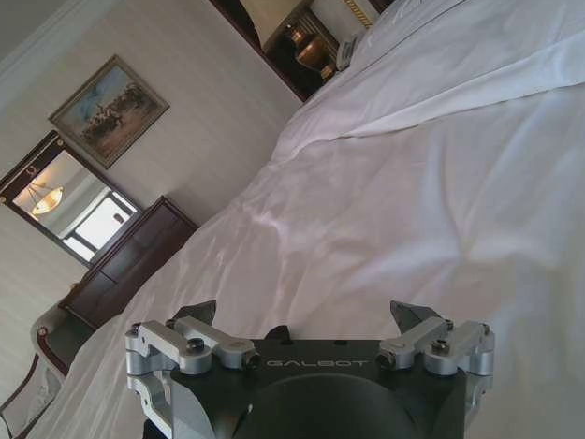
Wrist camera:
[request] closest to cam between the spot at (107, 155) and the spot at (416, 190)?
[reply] Closer: the spot at (416, 190)
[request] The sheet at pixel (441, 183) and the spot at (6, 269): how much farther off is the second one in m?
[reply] 2.69 m more distance.
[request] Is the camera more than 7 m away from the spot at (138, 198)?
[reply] No
